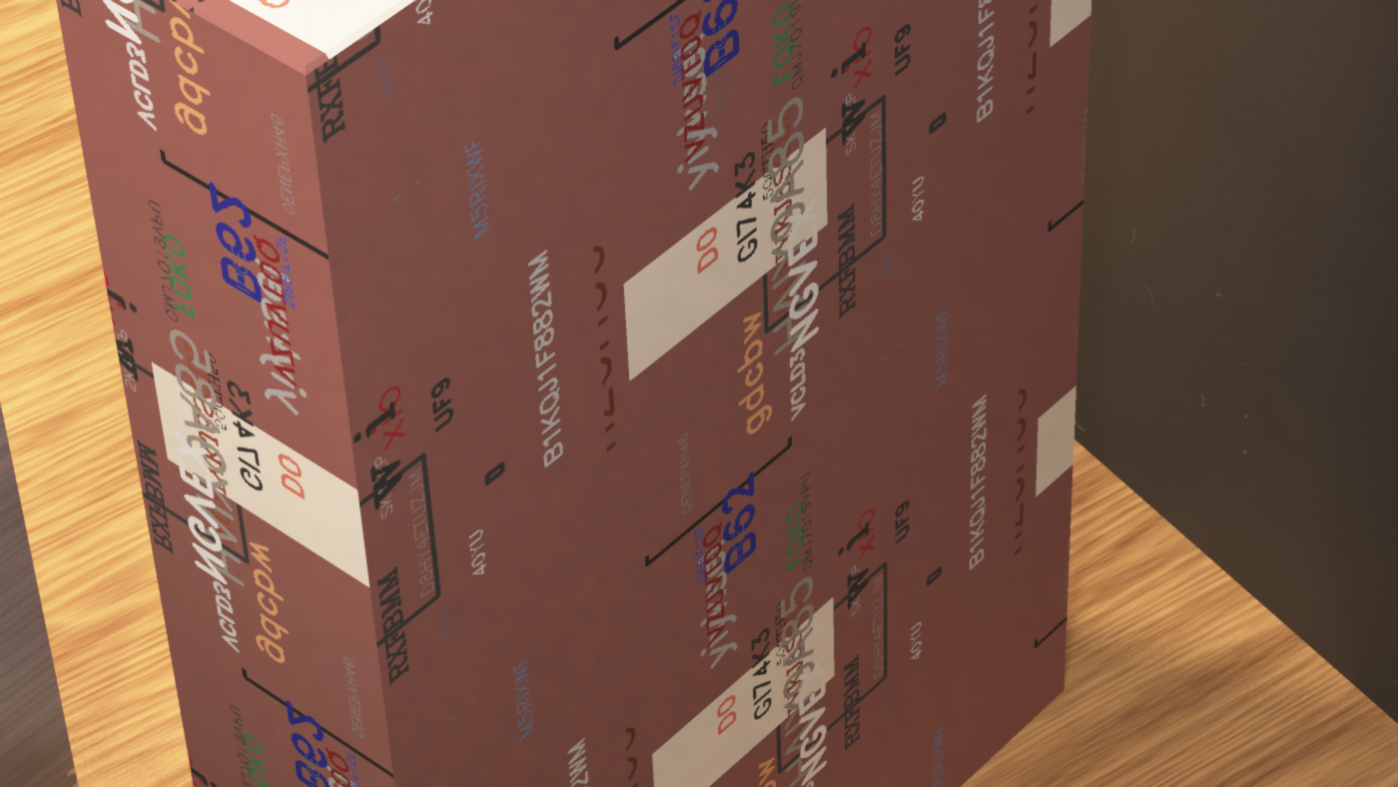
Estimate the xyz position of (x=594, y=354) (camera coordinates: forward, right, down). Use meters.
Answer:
(0.680, -0.017, -0.006)

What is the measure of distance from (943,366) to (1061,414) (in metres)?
0.056

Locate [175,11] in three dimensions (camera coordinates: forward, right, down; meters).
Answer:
(0.603, -0.076, -0.056)

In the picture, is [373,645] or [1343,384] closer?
[373,645]

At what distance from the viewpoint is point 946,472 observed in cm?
79.7

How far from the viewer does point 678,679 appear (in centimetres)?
75.1

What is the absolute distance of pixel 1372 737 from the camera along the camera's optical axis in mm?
873

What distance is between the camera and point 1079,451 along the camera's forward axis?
0.939 metres

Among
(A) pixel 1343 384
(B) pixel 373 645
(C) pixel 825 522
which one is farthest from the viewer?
(A) pixel 1343 384

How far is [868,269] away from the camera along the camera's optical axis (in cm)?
73.8

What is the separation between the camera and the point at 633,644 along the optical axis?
2.404ft

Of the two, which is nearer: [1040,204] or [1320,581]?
[1040,204]

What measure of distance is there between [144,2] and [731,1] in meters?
0.104

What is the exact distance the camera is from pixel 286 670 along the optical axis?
0.696 metres

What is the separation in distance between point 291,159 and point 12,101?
45.7cm

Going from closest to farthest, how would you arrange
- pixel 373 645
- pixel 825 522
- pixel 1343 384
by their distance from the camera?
pixel 373 645 → pixel 825 522 → pixel 1343 384

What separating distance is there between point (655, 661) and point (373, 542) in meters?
0.100

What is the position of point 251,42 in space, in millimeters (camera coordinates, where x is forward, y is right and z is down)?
(594, -64, -50)

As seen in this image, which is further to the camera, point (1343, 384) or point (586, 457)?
point (1343, 384)

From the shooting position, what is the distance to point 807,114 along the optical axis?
0.699 m

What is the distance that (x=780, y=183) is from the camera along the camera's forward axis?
2.303ft

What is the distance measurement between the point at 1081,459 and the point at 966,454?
141 mm

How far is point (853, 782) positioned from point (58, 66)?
34.0 centimetres
